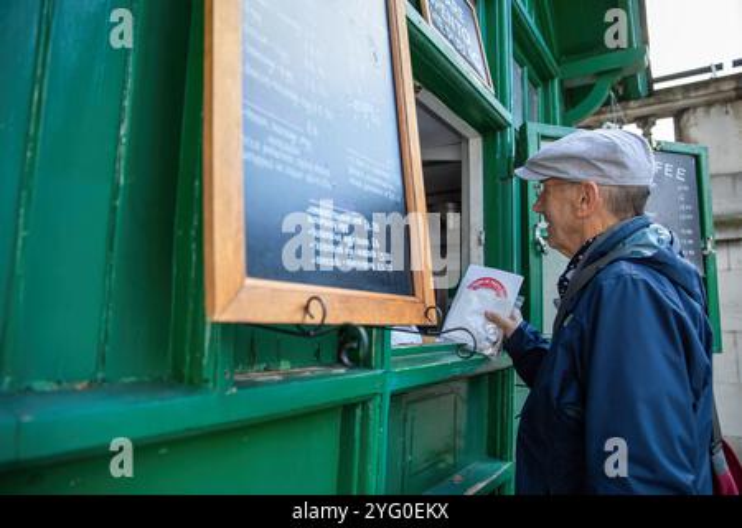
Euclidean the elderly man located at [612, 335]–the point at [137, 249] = 31.7 inches.
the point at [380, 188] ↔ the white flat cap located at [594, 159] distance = 20.4 inches.
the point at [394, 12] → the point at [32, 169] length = 30.8 inches.
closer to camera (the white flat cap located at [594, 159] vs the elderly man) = The elderly man.
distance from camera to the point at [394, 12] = 52.8 inches.
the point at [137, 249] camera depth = 38.4 inches.
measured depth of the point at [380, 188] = 48.5 inches.
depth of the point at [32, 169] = 34.9 inches.
